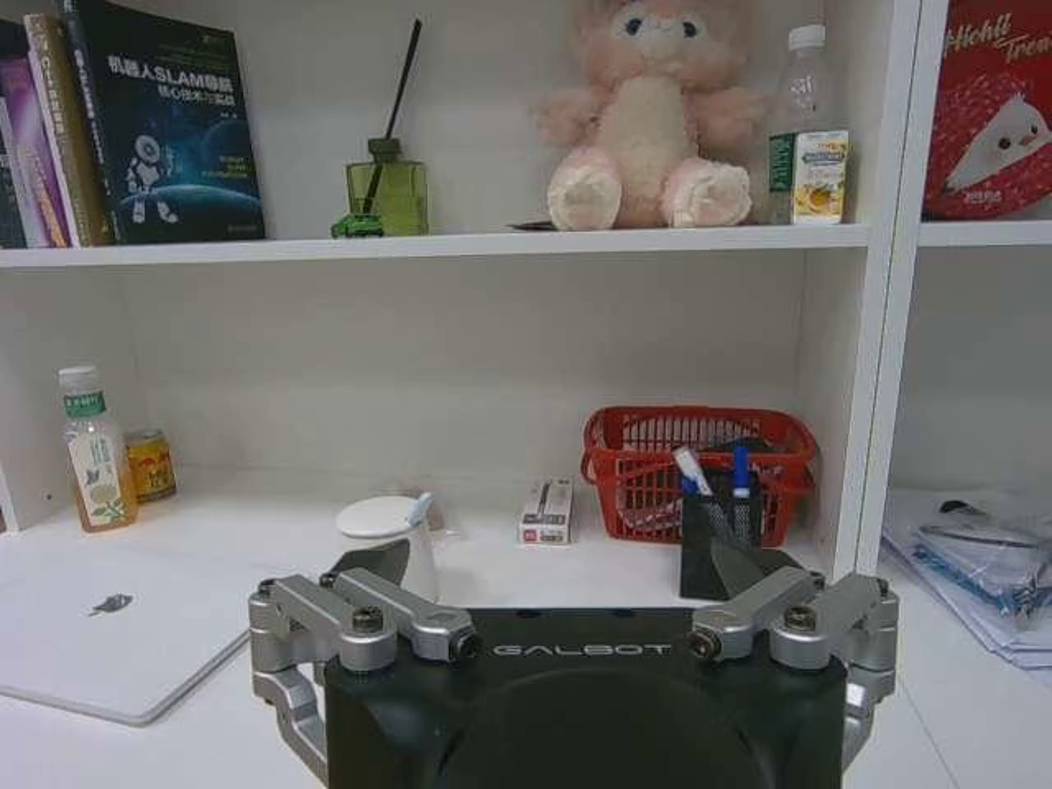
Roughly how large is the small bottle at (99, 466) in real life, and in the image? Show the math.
Real size ≈ 20.4 cm
Opposite edges: (80, 367), (112, 528)
Apparent size = √((112 − 80)² + (528 − 367)²) = 164 px
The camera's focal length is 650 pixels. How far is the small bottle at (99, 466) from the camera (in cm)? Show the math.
Depth = focal length × real size ÷ apparent size = 650 × 20.4 ÷ 164 = 80.9 cm
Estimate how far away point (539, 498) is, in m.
0.80
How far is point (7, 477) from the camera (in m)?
0.79
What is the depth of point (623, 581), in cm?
65.7
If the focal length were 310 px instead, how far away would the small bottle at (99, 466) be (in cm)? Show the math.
Depth = focal length × real size ÷ apparent size = 310 × 20.4 ÷ 164 = 38.6 cm
